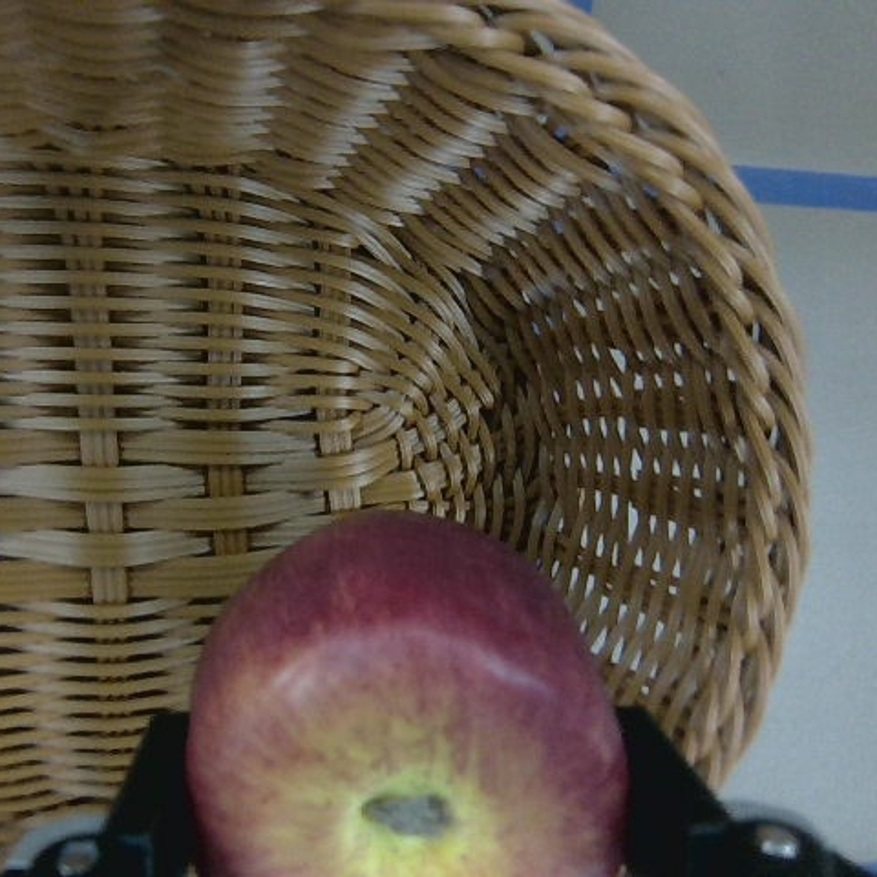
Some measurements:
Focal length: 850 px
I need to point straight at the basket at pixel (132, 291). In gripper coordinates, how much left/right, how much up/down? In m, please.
Left by 0.059 metres / up by 0.087 metres.
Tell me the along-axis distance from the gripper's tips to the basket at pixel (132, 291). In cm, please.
About 5.1 centimetres.
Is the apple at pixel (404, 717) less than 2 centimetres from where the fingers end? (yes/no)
No.
